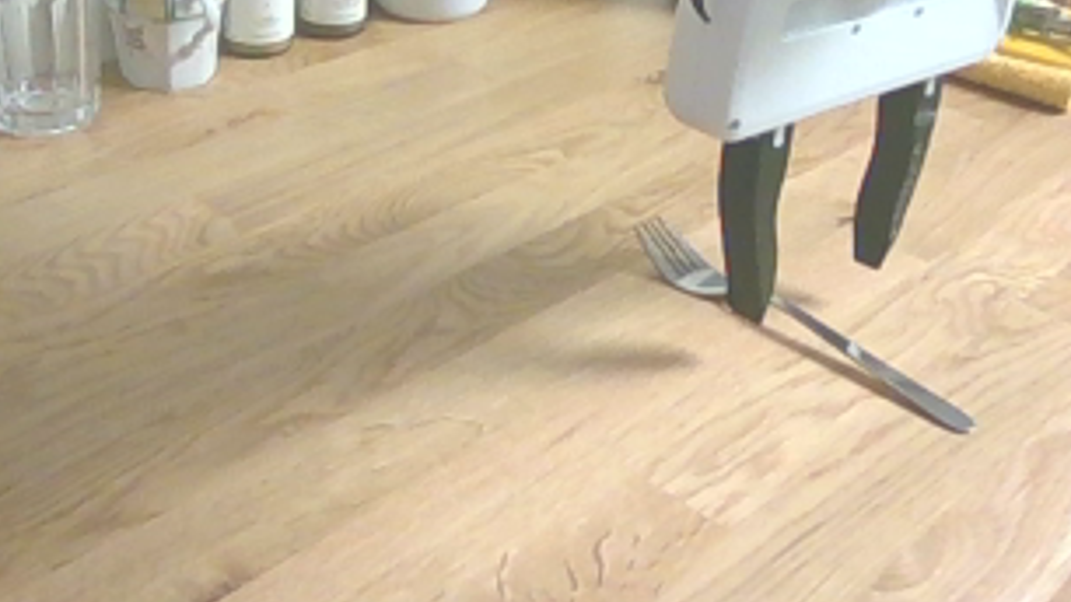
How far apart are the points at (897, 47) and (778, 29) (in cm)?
8.3
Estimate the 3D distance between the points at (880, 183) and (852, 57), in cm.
10.1
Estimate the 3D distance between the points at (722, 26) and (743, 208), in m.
0.104
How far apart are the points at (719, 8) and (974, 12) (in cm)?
16.5
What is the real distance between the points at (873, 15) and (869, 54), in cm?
1.7
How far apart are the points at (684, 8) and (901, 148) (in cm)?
16.3
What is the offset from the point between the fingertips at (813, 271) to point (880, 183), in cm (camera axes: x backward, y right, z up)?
-0.9, 3.4, 4.1
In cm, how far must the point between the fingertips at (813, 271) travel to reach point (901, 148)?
7.0
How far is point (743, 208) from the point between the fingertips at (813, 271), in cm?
7.2
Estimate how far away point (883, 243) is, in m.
0.652
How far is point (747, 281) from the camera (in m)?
0.607
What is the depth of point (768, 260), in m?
0.594
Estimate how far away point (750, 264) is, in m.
0.600
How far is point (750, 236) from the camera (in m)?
0.593
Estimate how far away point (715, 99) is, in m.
0.529
